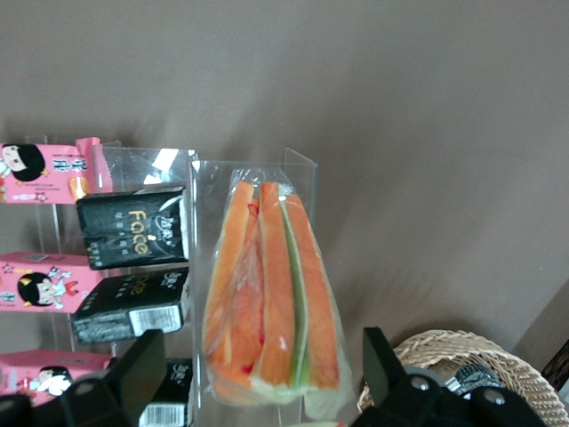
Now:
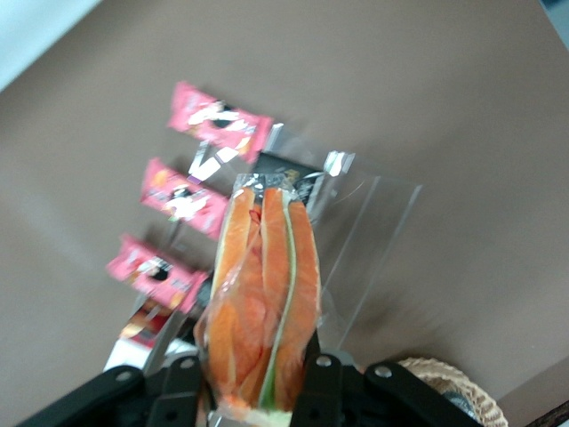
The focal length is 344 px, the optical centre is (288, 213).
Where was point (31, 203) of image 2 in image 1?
out of view
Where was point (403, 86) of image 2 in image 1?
[268, 16]
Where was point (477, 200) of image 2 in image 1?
[420, 128]
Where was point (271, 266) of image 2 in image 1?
moved
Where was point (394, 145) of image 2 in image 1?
[289, 100]
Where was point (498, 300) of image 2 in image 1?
[485, 234]
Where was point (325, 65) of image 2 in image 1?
[153, 28]
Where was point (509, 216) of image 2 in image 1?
[466, 132]
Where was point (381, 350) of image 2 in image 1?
hidden
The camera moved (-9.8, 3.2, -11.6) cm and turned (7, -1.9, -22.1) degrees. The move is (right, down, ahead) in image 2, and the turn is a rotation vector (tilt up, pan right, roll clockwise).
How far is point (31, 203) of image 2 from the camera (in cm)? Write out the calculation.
Same point in image 1: out of view, so can't triangulate
Depth by eye: about 49.4 cm
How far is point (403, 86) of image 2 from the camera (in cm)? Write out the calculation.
Same point in image 1: (268, 16)
Lens distortion: small
Without the rotation = (268, 16) rotated by (-7, 1.9, 22.1) degrees = (344, 76)
Shift in x = 344 - 403 = -59 px
Pixels from centre = 344 - 288 = 56 px
Depth = (focal length * move right - pixels from centre * move ahead) / shift = (344 * (-9.8) - 56 * (-11.6)) / (-59) = (-3371.2 - (-649.6)) / (-59) = -2721.6 / (-59) = 46.1 cm
